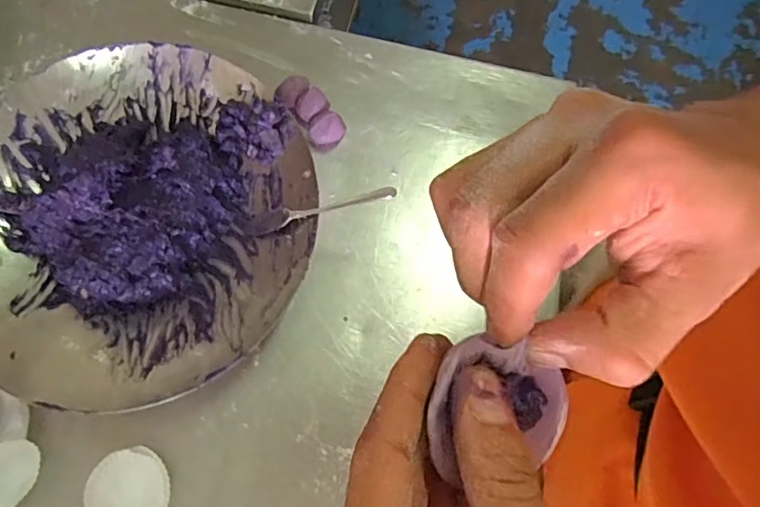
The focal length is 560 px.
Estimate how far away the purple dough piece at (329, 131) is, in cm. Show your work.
Opposite edges: (327, 110), (327, 152)
Physical size ≈ 4.0 cm
Apparent size = 152 − 110 = 42 px
Distance = focal length × physical size ÷ apparent size = 560 × 4.0 ÷ 42 = 53.3 cm
